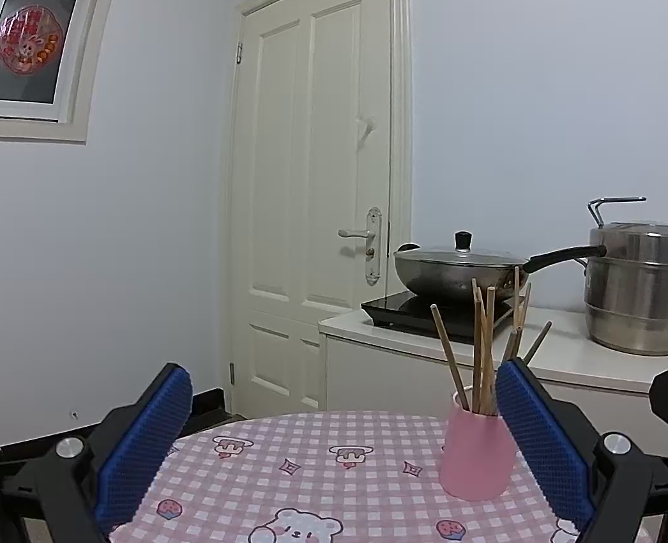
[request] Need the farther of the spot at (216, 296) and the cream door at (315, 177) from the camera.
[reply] The spot at (216, 296).
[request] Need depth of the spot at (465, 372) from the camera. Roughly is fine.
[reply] Roughly 64cm.
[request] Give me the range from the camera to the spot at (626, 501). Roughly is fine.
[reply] Roughly 5cm.
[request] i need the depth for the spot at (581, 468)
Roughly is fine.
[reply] Roughly 6cm.
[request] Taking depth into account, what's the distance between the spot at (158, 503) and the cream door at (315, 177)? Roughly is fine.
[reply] Roughly 127cm.
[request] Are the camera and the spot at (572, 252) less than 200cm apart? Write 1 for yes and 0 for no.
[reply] 1
